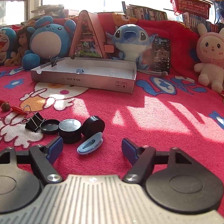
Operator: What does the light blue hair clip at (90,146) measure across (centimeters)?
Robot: 1.7 centimeters
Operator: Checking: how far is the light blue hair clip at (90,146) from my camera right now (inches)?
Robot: 6.4 inches
